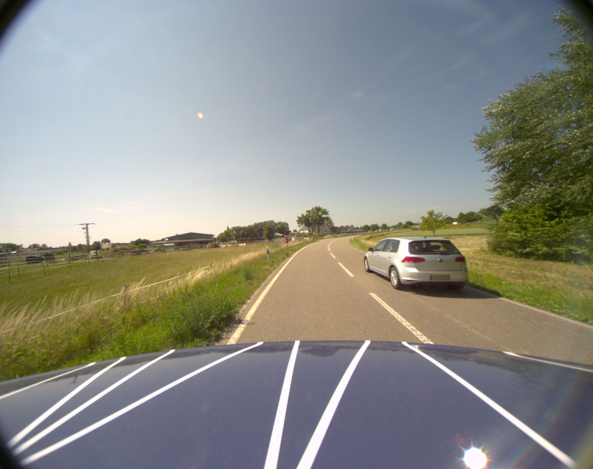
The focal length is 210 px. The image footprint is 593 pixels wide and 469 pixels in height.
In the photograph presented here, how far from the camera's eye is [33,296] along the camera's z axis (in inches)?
504

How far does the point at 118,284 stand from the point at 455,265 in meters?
19.6

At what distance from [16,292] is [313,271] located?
21.8 meters

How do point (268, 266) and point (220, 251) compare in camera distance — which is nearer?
point (268, 266)

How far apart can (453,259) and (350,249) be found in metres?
18.5

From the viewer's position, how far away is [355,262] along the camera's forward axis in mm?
12115

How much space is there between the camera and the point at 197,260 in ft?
96.5

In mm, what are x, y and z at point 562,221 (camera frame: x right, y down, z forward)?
(15442, -876, 12141)

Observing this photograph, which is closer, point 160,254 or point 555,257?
point 555,257

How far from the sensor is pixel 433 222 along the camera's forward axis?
152ft

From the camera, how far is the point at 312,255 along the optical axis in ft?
52.5

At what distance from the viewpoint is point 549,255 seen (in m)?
12.7

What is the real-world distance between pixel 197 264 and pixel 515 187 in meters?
28.8

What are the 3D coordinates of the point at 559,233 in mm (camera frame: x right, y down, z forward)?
(15284, -180, 12180)

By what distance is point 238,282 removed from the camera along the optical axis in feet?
25.2

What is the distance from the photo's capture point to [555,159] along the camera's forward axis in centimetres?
1263

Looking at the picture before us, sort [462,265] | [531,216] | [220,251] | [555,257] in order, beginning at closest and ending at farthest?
[462,265], [555,257], [531,216], [220,251]

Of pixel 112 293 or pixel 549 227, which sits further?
pixel 549 227

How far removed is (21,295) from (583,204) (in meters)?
34.9

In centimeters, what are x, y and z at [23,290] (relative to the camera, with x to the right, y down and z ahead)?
(-2042, 395, 1550)

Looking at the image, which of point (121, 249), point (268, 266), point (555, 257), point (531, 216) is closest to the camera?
point (268, 266)

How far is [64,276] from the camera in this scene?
22.0 metres

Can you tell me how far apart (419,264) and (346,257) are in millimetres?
10192
